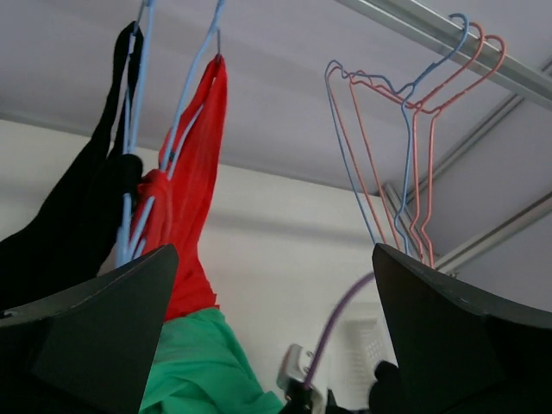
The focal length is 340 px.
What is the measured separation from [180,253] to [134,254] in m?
0.318

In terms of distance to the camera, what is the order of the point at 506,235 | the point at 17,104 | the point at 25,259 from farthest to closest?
the point at 506,235 → the point at 17,104 → the point at 25,259

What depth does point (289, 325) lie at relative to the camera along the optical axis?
62.6 centimetres

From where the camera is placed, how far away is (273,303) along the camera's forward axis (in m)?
0.641

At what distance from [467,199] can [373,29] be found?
559 millimetres

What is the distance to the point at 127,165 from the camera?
0.213m

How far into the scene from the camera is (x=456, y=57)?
37.1 centimetres

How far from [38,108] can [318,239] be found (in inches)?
25.55

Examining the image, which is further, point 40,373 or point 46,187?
point 46,187

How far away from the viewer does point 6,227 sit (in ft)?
1.683

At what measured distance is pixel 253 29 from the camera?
61.7 cm

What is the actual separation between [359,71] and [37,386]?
0.776m

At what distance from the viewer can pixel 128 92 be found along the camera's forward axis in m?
0.353

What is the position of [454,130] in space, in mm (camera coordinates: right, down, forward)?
(492, -228, 936)

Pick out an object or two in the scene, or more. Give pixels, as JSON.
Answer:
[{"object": "blue hanger wire", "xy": [182, 103]}]

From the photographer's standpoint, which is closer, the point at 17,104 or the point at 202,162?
the point at 202,162

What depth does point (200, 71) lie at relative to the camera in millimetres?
665

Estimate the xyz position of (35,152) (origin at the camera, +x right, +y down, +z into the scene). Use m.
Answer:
(-0.447, -0.111, 0.617)
